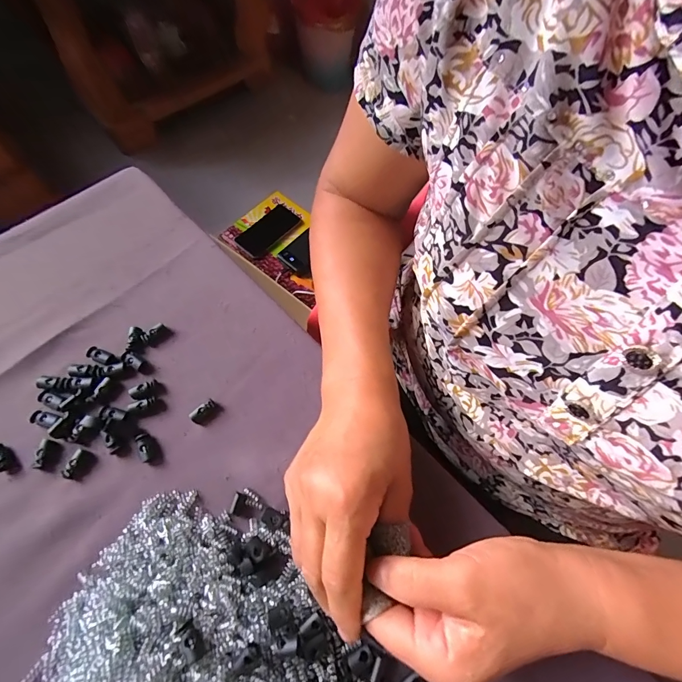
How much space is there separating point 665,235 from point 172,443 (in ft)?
1.050

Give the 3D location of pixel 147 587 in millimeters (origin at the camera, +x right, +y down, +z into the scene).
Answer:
(-121, 154, 219)

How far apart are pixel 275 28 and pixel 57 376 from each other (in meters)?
1.594

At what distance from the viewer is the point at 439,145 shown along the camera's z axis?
0.194m

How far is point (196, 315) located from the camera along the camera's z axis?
0.317m

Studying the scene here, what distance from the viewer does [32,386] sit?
0.920 ft

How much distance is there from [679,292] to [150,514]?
32.4 cm

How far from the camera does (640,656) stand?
16.8 centimetres

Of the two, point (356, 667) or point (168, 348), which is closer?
point (356, 667)

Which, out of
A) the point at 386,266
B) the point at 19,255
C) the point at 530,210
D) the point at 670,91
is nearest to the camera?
the point at 670,91

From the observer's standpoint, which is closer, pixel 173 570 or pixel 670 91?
pixel 670 91

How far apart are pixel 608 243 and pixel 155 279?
34.1cm

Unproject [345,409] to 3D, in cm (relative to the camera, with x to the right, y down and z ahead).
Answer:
(0.3, 4.5, 23.4)

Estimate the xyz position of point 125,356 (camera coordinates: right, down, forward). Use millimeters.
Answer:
(-178, 13, 289)

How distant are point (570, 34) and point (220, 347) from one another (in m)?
0.285

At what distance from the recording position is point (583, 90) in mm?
141

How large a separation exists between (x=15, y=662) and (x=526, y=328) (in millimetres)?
366

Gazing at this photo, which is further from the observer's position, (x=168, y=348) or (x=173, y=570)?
(x=168, y=348)

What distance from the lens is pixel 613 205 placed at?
0.518ft

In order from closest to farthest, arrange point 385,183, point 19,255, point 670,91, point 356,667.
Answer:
point 670,91, point 356,667, point 385,183, point 19,255

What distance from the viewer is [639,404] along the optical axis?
0.555 feet

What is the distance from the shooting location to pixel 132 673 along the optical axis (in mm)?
192

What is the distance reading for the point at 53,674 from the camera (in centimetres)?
20.8
